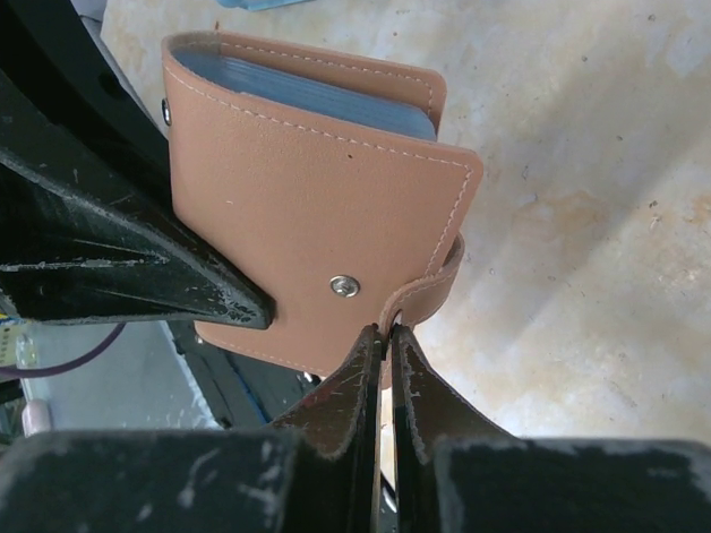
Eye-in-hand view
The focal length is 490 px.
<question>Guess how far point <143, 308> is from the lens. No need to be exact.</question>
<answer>165 millimeters</answer>
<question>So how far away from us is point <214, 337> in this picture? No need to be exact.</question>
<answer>180 millimeters</answer>
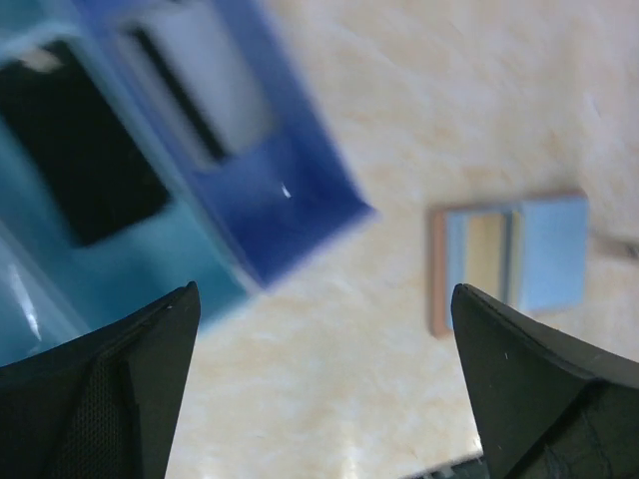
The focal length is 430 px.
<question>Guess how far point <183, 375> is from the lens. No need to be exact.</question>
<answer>131 millimeters</answer>
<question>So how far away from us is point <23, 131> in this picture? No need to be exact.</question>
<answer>231 millimeters</answer>
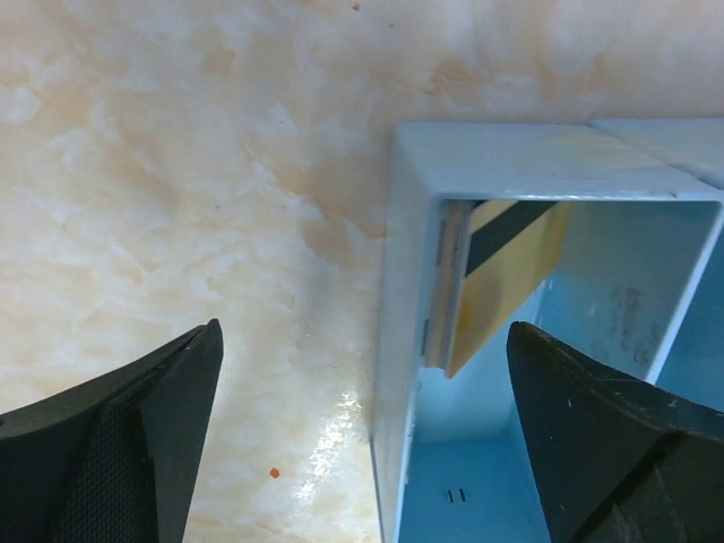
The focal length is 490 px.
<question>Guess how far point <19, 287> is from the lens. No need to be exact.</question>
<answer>182 millimeters</answer>
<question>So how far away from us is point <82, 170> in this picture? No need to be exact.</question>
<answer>164 millimeters</answer>
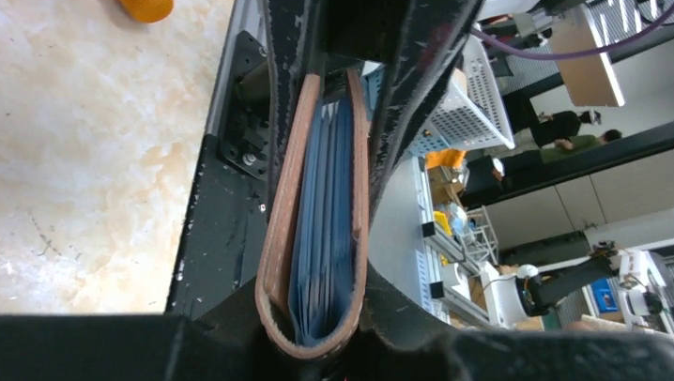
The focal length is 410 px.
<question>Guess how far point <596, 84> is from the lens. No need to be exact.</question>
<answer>884 millimeters</answer>
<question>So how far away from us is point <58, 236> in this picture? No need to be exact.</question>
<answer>253 millimeters</answer>
